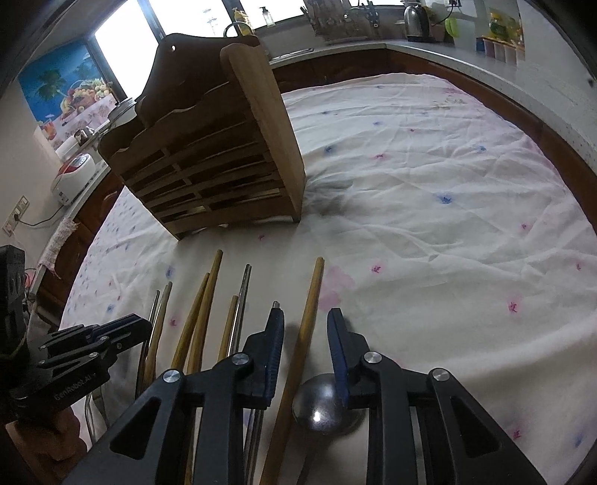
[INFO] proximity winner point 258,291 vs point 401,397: point 401,397
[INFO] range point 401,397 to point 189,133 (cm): 16
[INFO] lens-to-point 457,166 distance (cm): 15
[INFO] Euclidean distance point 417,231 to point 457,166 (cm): 9
